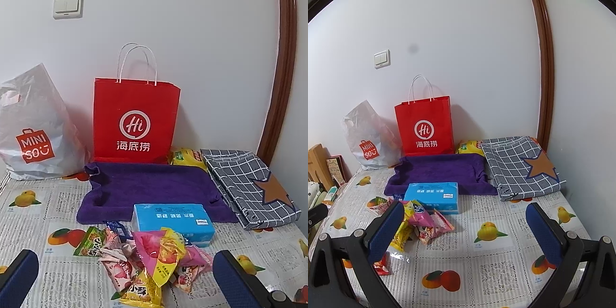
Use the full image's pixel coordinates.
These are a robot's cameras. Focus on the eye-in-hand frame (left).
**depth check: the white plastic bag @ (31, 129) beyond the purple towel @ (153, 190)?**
Nope

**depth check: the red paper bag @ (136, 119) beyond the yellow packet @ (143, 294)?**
Yep

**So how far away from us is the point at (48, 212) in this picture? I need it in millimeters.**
423 millimeters

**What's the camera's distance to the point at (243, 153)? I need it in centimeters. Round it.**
74 centimeters

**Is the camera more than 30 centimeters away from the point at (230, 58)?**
Yep

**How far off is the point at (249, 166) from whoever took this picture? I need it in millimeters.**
700 millimeters

